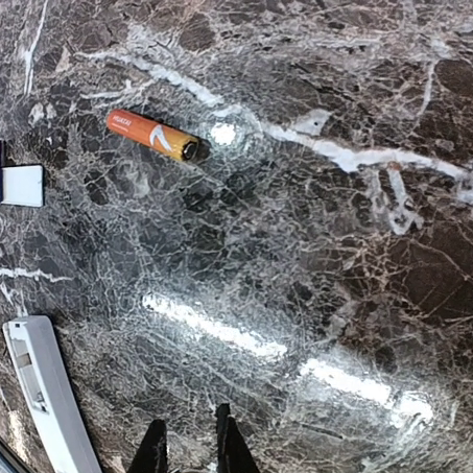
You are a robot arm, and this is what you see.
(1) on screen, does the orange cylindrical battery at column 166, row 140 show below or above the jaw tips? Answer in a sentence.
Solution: The orange cylindrical battery at column 166, row 140 appears above the jaw tips in the image.
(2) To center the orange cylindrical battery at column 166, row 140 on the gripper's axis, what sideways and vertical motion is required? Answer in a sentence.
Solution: Go 0.4 in left and 2.7 in up.
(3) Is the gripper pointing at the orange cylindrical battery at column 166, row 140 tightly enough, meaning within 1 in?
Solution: Nope
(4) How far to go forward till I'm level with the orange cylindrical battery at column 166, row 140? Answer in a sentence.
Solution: That'd be 2.8 in.
